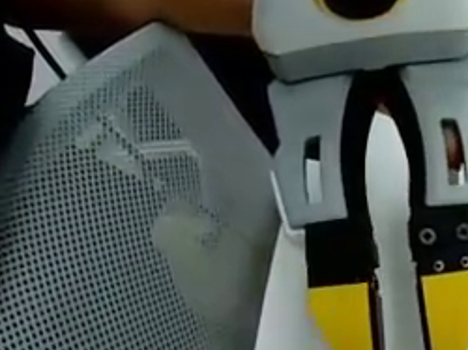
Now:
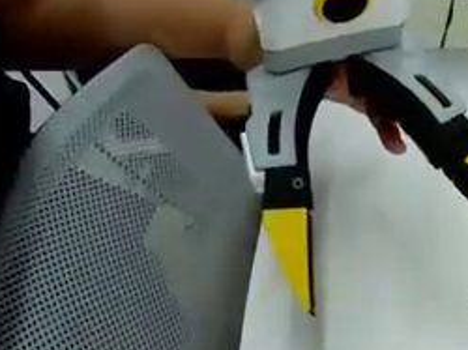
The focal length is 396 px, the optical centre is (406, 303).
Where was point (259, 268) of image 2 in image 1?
[281, 266]
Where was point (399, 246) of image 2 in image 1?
hidden
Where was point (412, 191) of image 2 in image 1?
hidden
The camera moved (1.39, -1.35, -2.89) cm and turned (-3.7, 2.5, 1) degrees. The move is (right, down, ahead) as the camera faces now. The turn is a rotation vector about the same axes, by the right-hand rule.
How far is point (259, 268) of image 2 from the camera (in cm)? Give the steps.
Match in image 1: (281, 266)
Lens distortion: too large to triangulate
Depth ~ 27.8 cm
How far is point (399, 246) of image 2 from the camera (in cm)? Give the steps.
Match in image 1: hidden, so can't triangulate
Depth ~ 29.1 cm
